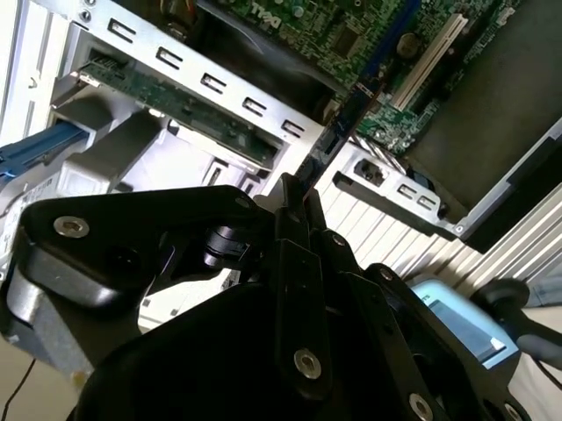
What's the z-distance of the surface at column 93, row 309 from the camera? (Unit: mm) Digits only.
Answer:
66
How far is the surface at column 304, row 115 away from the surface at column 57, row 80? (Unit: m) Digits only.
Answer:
0.155
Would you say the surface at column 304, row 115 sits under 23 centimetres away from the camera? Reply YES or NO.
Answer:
YES
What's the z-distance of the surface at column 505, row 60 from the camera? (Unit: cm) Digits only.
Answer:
28.0
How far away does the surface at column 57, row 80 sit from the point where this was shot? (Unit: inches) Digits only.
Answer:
8.2
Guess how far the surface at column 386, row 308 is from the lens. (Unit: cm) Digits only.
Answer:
8.9
